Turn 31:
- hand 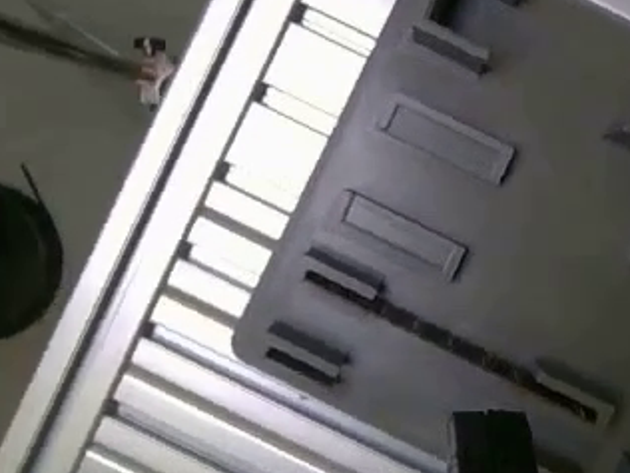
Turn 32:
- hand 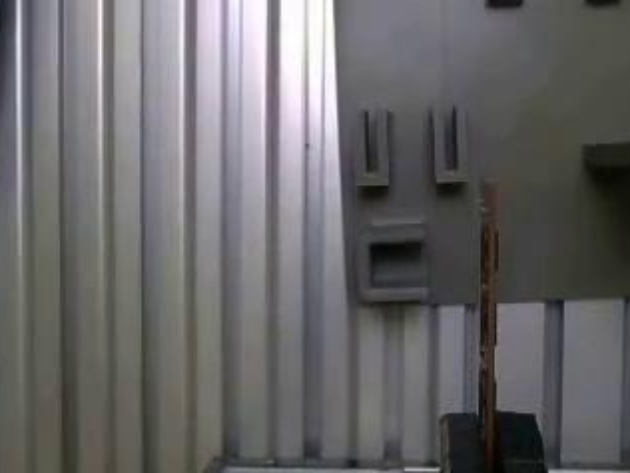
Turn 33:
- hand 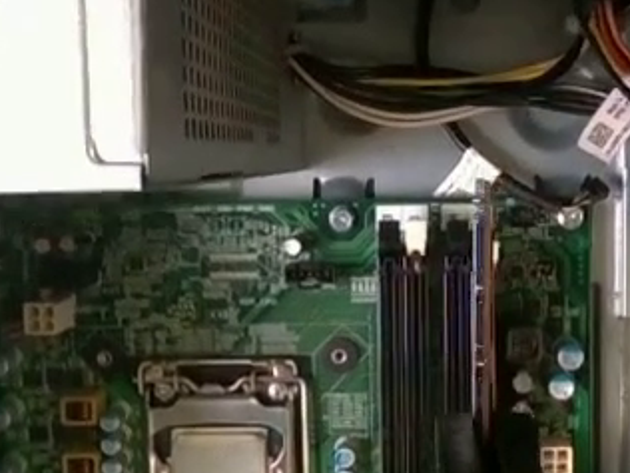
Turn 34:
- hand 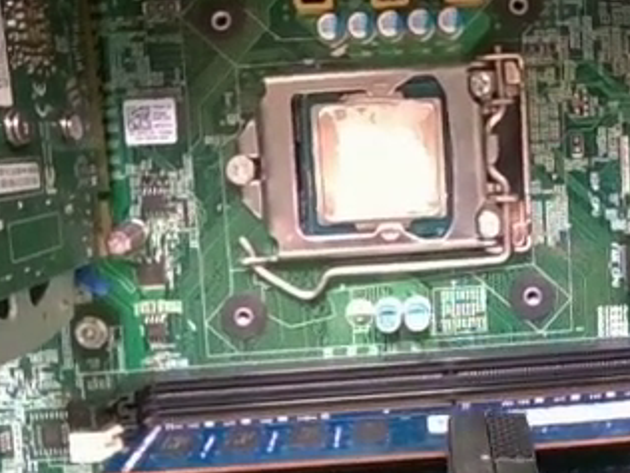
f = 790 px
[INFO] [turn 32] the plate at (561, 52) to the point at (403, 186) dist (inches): 3.9
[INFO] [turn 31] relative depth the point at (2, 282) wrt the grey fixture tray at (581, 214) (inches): 35.4
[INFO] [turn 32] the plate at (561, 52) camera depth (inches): 14.1
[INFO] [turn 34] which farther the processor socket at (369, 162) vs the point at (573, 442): processor socket at (369, 162)
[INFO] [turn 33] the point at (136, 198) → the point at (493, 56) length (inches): 4.8
